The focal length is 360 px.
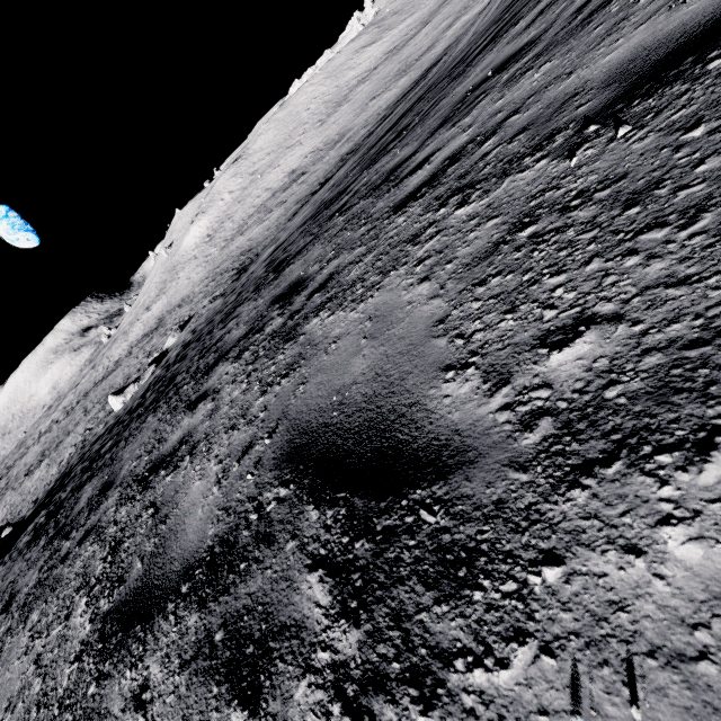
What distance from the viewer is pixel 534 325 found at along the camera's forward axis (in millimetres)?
1277

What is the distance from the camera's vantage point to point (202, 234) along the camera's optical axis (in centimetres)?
6612

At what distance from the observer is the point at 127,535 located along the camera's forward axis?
3135 millimetres

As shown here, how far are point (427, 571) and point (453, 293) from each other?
4.21 feet

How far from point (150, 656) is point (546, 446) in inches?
78.1

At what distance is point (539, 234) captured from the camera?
1.62 m

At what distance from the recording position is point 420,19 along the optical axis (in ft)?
169

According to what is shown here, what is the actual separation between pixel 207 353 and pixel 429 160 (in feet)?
18.3

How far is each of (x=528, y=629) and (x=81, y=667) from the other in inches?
106

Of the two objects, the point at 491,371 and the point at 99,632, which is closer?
the point at 491,371

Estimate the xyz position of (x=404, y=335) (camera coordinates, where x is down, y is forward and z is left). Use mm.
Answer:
(-134, 1908, -236)

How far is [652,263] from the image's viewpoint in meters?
1.09

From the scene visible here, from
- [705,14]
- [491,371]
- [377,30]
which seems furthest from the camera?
[377,30]

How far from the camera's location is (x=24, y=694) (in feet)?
8.12

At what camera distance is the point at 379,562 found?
3.60 feet

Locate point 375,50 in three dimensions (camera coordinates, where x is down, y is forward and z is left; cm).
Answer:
(-5053, 5869, -248)

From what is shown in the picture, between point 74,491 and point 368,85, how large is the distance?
55.7 metres

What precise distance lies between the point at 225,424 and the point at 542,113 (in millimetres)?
3475

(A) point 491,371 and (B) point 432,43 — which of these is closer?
(A) point 491,371

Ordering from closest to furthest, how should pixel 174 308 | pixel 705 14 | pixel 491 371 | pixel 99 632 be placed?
pixel 491 371 < pixel 705 14 < pixel 99 632 < pixel 174 308

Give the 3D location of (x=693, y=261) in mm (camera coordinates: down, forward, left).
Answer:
(-273, 999, -922)

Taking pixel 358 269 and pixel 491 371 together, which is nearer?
pixel 491 371

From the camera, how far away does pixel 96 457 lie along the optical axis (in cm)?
1047
